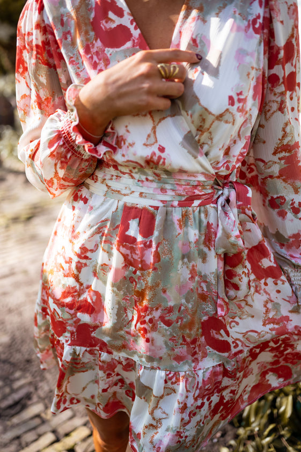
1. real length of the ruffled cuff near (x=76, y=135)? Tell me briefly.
A ruler laid along the ruffled cuff near (x=76, y=135) would read about 4.1 in.
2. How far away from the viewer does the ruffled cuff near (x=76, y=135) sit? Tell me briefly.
From the lens, the ruffled cuff near (x=76, y=135) is about 34.9 in away.
